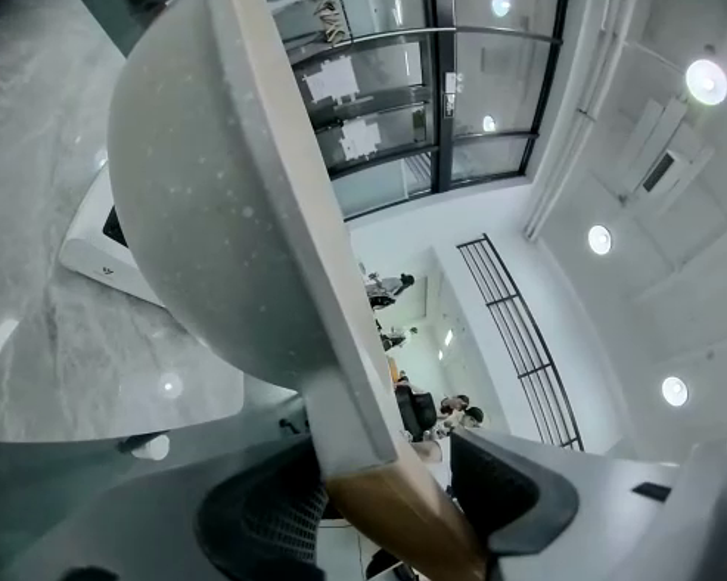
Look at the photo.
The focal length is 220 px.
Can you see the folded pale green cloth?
No
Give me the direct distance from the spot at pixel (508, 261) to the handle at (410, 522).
15.3 ft
